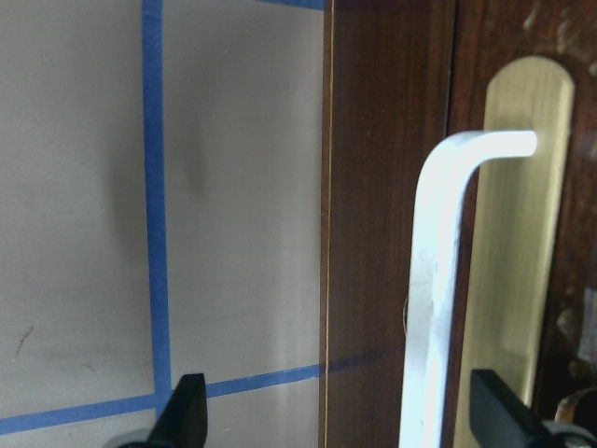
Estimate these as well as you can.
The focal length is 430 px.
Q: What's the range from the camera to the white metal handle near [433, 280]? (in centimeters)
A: 12.5 cm
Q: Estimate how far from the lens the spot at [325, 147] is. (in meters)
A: 0.270 m
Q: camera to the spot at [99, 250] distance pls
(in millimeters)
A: 239 mm
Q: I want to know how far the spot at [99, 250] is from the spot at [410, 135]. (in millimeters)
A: 175 mm
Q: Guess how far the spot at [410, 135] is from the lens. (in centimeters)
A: 19.1 cm
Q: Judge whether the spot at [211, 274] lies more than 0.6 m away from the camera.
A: No
